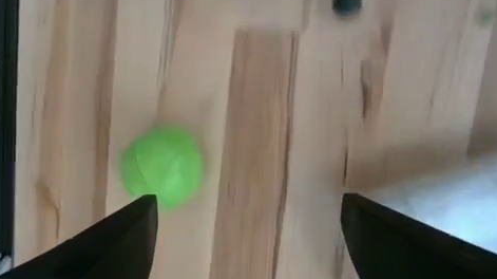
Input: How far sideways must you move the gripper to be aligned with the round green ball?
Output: 1.7 inches to the left.
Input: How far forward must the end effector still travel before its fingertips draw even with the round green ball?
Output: 3.3 inches from the fingertips.
